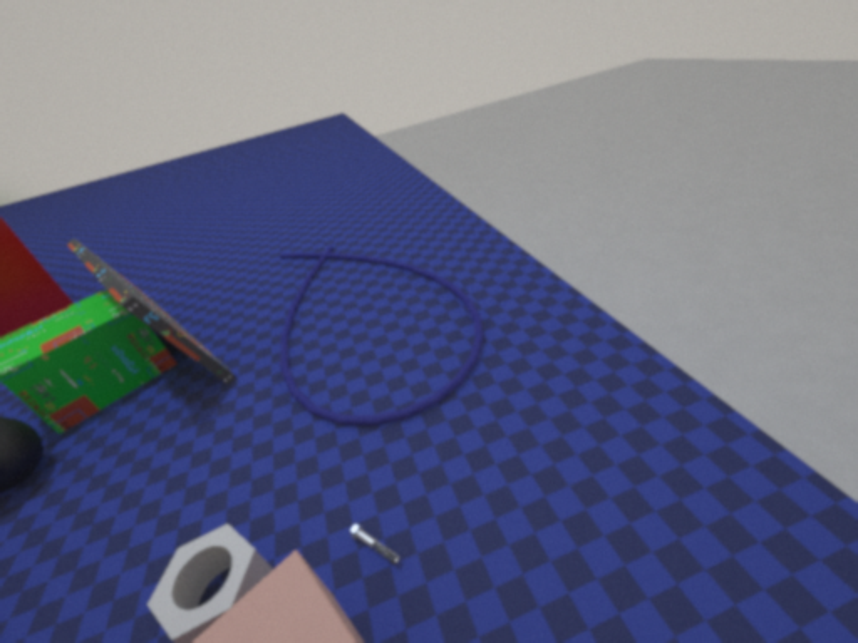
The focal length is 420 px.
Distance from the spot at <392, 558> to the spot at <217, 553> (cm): 6.8 cm
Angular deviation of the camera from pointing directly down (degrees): 54°
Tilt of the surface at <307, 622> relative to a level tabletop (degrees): 0°
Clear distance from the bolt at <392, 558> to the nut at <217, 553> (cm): 3.1 cm
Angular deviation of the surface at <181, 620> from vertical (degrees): 90°
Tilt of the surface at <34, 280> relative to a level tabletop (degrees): 90°
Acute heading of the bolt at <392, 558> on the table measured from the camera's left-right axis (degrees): 36°
